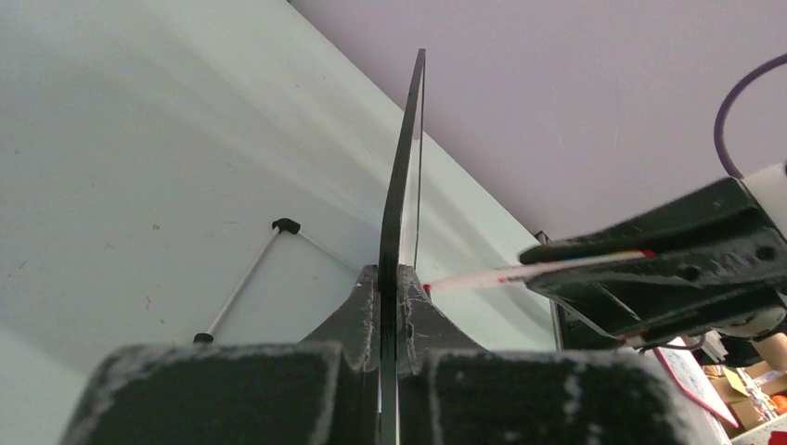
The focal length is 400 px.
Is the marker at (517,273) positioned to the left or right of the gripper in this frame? Right
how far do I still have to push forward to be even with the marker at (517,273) 3.7 cm
